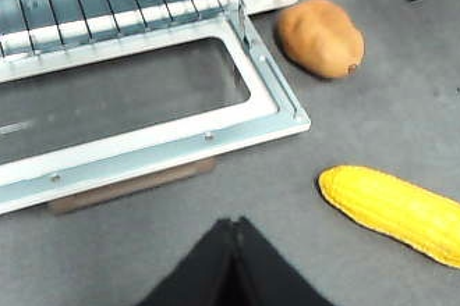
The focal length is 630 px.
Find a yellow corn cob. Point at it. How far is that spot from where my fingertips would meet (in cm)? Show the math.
Where the fingertips would meet: pixel (237, 262), depth ≈ 12.3 cm
Yellow corn cob: pixel (431, 221), depth ≈ 47.3 cm
Forward = object depth - fingertip depth = 47.3 - 12.3 = 35.0 cm
Right of the fingertips ≈ 14.7 cm
Down from the fingertips ≈ 5.3 cm
Distance = √(forward² + right² + down²) = √(35.0² + 14.7² + 5.3²) = 38.3 cm
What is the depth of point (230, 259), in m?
0.109
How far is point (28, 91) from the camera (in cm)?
57.6
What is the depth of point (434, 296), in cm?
47.9
